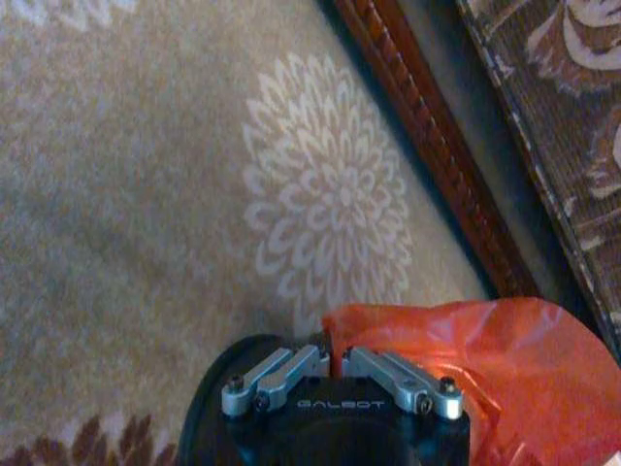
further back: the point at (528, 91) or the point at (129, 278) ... the point at (528, 91)
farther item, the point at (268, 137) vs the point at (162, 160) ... the point at (268, 137)
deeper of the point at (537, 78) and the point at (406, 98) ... the point at (406, 98)
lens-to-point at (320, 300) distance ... 0.52 metres
